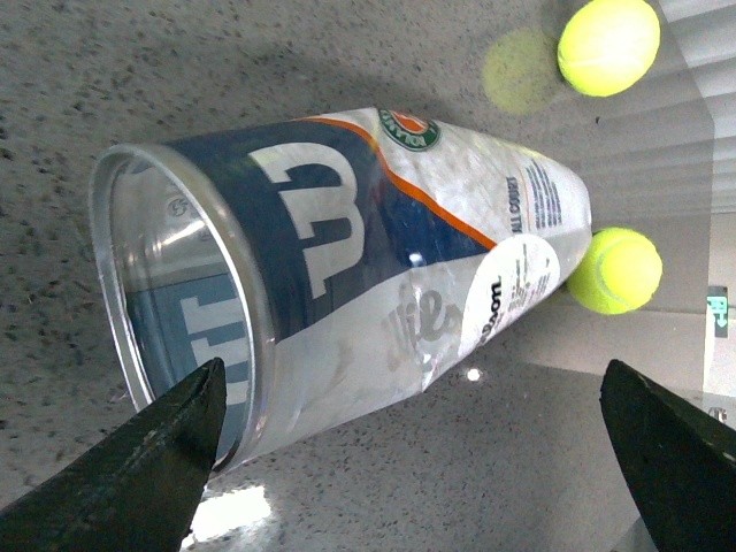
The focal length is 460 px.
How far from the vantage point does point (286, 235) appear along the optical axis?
0.095m

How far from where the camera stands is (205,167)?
91mm

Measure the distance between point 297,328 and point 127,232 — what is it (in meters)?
0.068

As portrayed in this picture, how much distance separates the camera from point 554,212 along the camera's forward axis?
0.663ft

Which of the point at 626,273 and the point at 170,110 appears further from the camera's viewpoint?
the point at 626,273

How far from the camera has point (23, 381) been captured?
0.118 metres

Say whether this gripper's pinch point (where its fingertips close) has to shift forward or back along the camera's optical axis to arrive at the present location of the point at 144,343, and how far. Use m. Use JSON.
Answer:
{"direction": "forward", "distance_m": 0.034}

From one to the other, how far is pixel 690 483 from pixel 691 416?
1.1cm

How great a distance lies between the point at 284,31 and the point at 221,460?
0.510 ft

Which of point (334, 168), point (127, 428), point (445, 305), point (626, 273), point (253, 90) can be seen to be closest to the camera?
point (127, 428)

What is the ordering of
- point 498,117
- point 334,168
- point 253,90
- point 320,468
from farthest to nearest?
point 498,117, point 320,468, point 253,90, point 334,168

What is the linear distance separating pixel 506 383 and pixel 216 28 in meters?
0.261

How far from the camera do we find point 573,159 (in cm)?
39.2

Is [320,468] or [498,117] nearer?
[320,468]

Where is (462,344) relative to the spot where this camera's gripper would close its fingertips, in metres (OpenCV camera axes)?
(0.023, -0.001, 0.051)

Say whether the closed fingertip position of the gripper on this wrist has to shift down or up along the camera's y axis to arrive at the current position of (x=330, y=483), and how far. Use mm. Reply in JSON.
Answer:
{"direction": "down", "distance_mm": 64}

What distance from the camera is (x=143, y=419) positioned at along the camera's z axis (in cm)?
7.8

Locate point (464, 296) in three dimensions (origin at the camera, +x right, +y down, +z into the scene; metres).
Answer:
(0.031, 0.004, 0.148)

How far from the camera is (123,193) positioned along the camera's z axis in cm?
12.4

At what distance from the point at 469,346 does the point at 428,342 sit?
3.0 centimetres

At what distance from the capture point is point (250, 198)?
9.2 centimetres

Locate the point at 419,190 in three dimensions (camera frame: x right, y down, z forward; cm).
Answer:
(1.5, -2.7, 13.5)

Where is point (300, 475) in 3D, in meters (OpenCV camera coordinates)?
(-0.027, 0.077, 0.183)

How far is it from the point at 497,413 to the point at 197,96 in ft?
0.830

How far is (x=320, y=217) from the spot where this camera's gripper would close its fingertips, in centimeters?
4.1

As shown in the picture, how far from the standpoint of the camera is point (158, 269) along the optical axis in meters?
0.135

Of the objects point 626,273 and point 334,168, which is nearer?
point 334,168
